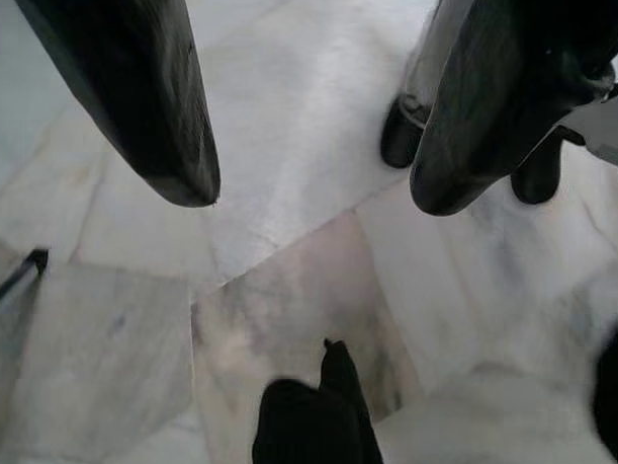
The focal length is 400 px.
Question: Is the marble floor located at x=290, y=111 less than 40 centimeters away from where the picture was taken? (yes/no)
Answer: no

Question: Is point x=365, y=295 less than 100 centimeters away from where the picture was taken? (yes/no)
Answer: yes

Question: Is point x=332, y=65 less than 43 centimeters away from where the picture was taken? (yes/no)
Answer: no

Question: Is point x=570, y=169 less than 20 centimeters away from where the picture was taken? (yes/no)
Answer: no

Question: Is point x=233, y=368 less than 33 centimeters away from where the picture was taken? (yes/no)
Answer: no

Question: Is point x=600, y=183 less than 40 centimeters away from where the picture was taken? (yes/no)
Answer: no

